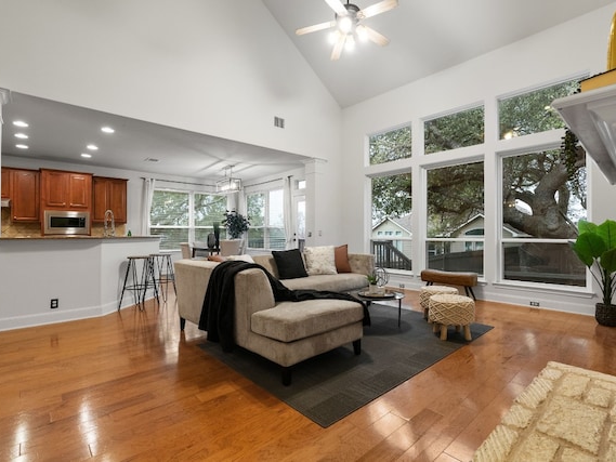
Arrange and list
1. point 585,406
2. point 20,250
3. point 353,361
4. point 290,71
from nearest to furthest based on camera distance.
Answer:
point 585,406, point 353,361, point 20,250, point 290,71

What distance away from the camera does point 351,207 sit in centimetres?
678

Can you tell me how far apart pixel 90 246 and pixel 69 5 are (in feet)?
9.28

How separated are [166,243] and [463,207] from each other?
7144mm

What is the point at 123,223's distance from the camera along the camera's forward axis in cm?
766

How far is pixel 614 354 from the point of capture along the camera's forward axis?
8.71 feet

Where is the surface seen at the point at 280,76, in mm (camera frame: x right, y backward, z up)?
(-484, -5909, 2838)

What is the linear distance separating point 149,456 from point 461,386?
193 cm

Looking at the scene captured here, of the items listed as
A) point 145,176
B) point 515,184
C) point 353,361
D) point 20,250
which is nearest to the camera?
point 353,361

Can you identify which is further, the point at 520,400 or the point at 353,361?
the point at 353,361

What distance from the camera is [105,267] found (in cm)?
440

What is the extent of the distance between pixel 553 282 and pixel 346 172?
412cm

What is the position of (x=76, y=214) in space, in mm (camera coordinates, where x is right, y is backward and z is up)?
(-4646, -6676, 330)

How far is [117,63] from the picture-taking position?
164 inches

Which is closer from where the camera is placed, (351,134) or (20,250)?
(20,250)

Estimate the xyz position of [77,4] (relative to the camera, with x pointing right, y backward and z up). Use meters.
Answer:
(-2.68, -3.87, 2.64)

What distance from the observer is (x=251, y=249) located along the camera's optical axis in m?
9.50

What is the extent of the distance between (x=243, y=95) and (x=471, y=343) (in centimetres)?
486

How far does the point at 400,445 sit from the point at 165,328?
293 centimetres

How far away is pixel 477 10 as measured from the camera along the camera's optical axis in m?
4.31

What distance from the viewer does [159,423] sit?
1.85 m

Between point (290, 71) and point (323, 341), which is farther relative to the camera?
point (290, 71)

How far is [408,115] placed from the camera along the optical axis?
229 inches
